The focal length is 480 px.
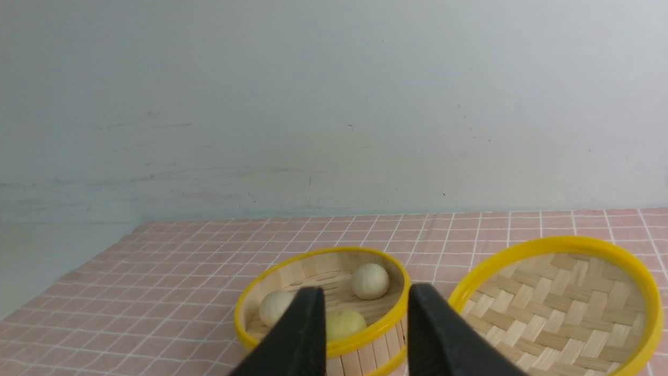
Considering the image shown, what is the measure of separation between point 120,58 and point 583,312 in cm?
93.5

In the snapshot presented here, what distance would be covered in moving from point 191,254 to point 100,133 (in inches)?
14.72

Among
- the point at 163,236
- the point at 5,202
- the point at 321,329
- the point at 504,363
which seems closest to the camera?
the point at 504,363

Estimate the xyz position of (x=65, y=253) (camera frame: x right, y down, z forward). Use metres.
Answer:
(-0.607, 0.147, 1.111)

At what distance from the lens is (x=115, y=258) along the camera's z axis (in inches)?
40.18

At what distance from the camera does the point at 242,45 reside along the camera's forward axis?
2.914 feet

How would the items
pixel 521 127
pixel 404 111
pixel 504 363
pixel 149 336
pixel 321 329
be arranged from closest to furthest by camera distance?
pixel 504 363 → pixel 321 329 → pixel 149 336 → pixel 521 127 → pixel 404 111

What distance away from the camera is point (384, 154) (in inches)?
35.27

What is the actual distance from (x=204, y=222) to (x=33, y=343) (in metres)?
0.42

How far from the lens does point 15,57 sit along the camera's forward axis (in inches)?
42.99

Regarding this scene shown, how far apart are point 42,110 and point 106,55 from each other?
0.840 feet

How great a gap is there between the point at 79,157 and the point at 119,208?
149mm

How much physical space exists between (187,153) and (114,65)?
0.23 meters

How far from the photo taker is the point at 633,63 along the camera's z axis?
2.264 ft

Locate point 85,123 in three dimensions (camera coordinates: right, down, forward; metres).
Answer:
(-0.554, -0.144, 1.102)

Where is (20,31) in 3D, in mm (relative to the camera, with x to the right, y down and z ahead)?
(-670, -334, 1056)

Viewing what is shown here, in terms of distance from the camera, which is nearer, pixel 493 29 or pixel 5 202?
pixel 493 29

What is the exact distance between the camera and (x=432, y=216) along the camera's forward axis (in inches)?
35.09

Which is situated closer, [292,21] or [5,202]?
[292,21]

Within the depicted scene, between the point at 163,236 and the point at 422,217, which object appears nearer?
the point at 422,217

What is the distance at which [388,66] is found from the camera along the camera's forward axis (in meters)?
0.82

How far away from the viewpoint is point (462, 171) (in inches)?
33.73

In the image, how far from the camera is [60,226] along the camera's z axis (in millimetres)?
1300
